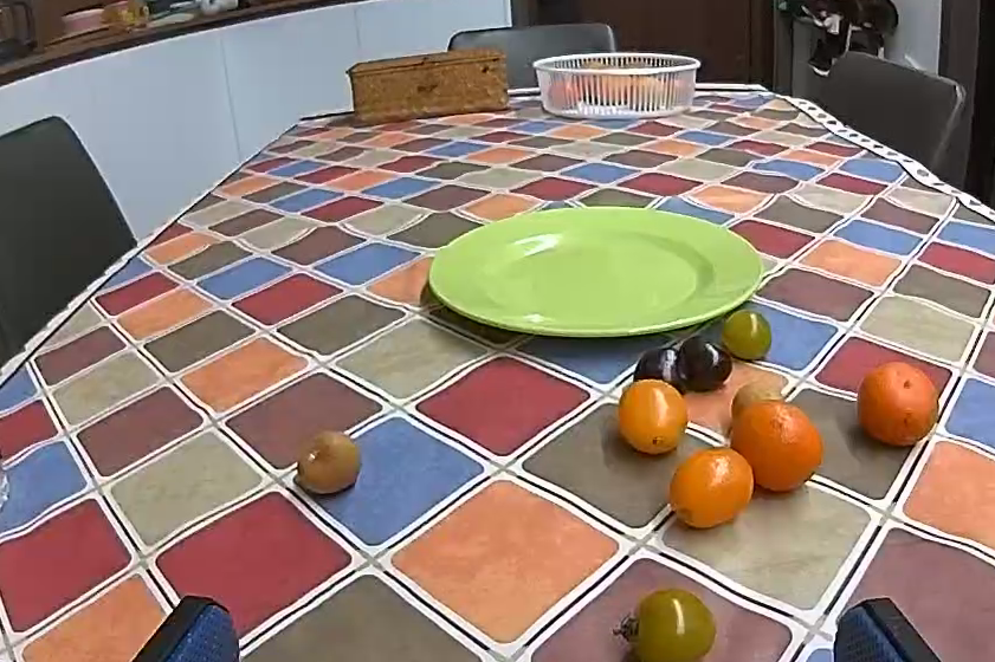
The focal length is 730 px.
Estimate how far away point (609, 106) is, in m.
1.00
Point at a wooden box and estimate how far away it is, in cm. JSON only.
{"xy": [435, 82], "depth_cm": 107.8}
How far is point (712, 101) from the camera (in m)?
1.12
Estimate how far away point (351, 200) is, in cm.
71.5
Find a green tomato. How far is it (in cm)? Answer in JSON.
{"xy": [672, 625], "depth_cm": 21.7}
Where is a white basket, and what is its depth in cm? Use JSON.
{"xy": [580, 82], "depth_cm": 98.0}
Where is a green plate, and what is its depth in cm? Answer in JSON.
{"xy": [560, 268], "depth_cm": 50.2}
